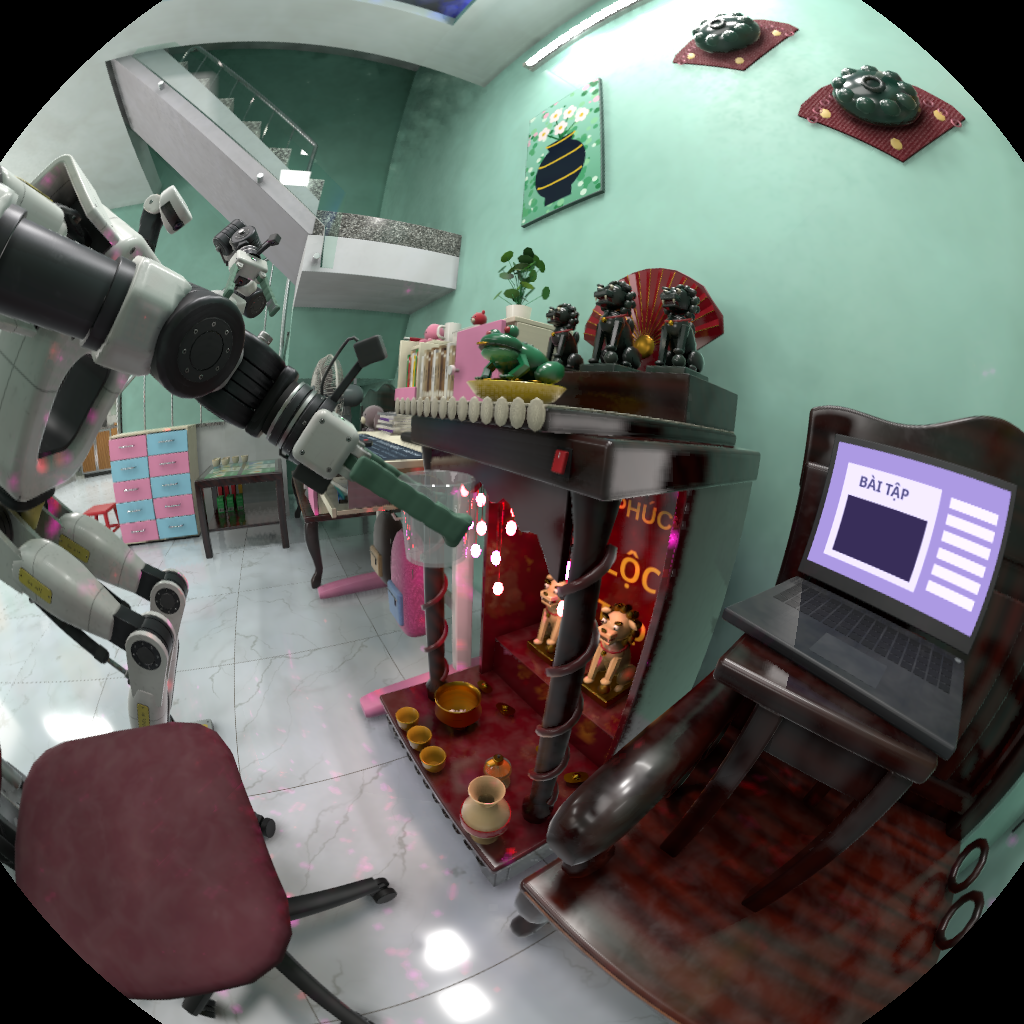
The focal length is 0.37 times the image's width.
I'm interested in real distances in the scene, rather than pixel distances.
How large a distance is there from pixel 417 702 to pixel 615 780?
74.0 cm

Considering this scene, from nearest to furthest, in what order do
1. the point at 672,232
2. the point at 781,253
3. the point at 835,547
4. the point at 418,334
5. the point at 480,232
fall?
1. the point at 835,547
2. the point at 781,253
3. the point at 672,232
4. the point at 480,232
5. the point at 418,334

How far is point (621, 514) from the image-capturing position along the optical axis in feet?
2.972

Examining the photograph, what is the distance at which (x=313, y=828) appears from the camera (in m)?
0.556

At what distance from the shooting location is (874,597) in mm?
334

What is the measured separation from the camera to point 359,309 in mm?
2022

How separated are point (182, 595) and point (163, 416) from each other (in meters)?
3.194

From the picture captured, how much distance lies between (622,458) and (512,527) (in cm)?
31.2

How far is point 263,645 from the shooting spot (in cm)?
117.0

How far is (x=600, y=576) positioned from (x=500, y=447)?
206mm

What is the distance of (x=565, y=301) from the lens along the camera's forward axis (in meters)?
1.116

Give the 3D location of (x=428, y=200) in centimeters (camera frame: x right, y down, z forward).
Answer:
(-58.4, -217.8, 193.0)

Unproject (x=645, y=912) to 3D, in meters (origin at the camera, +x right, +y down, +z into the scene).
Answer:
(0.176, 0.528, 0.263)

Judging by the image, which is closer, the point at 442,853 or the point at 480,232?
the point at 442,853

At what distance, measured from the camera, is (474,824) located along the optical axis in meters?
0.468

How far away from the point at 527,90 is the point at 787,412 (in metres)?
2.005

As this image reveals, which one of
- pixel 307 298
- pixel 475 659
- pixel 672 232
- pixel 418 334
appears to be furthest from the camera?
pixel 418 334

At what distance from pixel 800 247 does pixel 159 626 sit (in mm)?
1518

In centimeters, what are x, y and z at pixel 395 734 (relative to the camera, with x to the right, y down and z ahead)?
(-30.7, 58.6, 83.2)

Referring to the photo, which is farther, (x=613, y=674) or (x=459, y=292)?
(x=459, y=292)

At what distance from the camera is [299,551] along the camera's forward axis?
205.2cm

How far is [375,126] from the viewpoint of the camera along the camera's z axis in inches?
94.05
